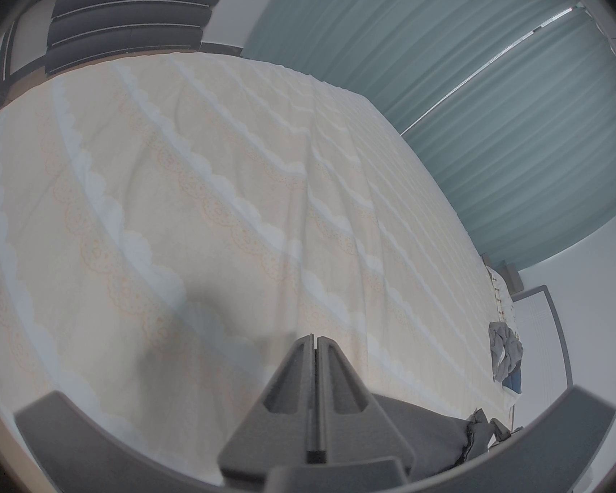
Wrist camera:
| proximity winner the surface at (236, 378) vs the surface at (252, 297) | surface at (236, 378) |
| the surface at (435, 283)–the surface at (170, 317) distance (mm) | 372 |
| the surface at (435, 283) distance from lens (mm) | 295 |
